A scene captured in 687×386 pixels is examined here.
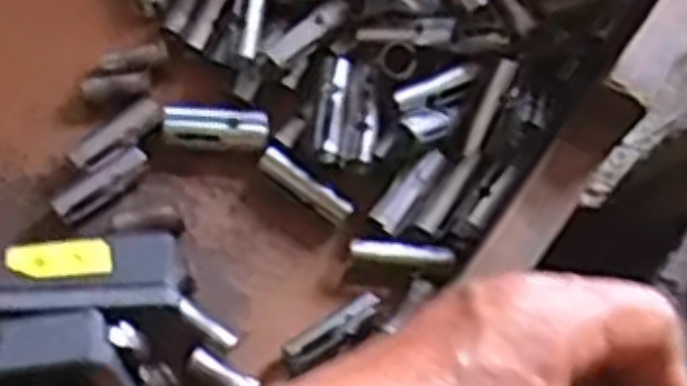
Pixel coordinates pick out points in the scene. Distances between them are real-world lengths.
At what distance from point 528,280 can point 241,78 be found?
0.570 ft

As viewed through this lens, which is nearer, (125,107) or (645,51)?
(645,51)

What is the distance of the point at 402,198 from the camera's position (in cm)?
40.7

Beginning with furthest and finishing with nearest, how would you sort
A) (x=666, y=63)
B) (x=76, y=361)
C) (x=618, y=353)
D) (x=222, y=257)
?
(x=222, y=257), (x=666, y=63), (x=618, y=353), (x=76, y=361)

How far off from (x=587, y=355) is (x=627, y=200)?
16.6 cm

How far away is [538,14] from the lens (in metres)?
0.428

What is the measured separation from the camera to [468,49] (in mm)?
407

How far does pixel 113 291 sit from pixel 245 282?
0.134 metres

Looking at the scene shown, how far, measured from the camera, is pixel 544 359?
10.43 inches

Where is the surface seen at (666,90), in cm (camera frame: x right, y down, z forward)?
(12.7, -4.0, 45.8)

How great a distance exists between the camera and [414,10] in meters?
0.409

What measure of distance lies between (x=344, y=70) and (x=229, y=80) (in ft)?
0.141

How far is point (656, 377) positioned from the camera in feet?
0.961

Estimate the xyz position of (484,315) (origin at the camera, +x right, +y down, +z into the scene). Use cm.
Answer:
(3.3, 2.9, 26.8)

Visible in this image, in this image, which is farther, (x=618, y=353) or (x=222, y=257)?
(x=222, y=257)

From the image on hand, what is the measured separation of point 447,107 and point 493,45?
0.027m

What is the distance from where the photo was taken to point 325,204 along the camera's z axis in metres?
0.405

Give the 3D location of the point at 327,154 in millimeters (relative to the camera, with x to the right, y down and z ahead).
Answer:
(-6, -14, 399)

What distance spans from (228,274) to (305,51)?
0.281 ft

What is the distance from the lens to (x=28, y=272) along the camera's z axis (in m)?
0.276

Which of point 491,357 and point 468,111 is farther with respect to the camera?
point 468,111

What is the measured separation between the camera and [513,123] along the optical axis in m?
0.403

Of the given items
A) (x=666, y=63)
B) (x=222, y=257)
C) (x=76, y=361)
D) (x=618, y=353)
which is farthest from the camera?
(x=222, y=257)
